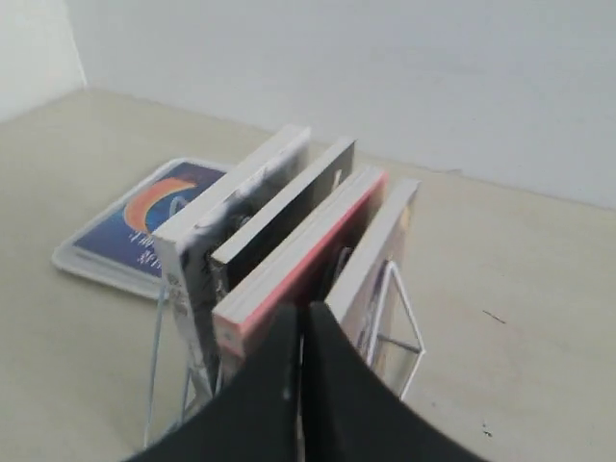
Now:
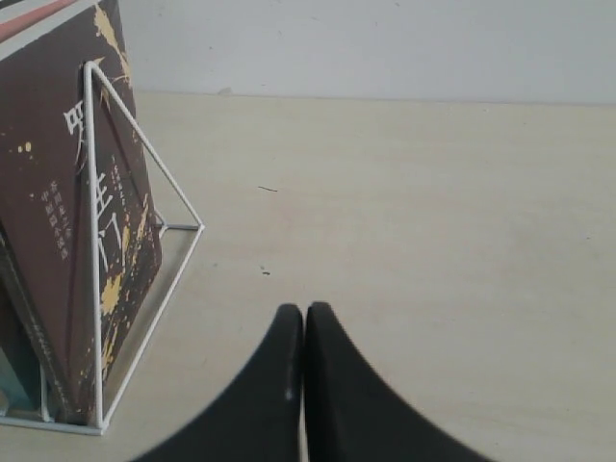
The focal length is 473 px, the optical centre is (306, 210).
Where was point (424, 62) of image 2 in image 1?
out of view
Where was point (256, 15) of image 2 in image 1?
[510, 111]
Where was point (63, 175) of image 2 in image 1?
hidden
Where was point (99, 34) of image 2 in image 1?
[400, 228]
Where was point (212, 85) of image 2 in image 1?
[442, 165]
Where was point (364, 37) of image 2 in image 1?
out of view
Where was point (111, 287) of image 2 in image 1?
hidden
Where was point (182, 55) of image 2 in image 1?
[420, 134]
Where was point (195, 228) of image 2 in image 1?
[417, 351]
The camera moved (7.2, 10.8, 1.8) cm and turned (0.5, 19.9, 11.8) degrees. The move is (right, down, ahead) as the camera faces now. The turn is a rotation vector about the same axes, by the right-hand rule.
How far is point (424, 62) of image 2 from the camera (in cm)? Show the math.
Same point in image 1: out of view, so can't triangulate
Estimated depth ≈ 62.2 cm
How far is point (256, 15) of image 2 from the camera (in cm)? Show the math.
Same point in image 1: (510, 111)
Lens distortion: small
With the camera's turn undone = (510, 111) rotated by (-0.5, -19.9, -11.8) degrees = (314, 102)
Shift in y = 102 − 15 = 87 px
Pixels from centre = 102 − 210 = -108 px
Depth = (focal length × move down − pixels from centre × move ahead) / shift = (473 × 10.8 − (-108) × 1.8) / 87 = (5108.4 − (-194.4)) / 87 = 5302.8 / 87 = 61.0 cm
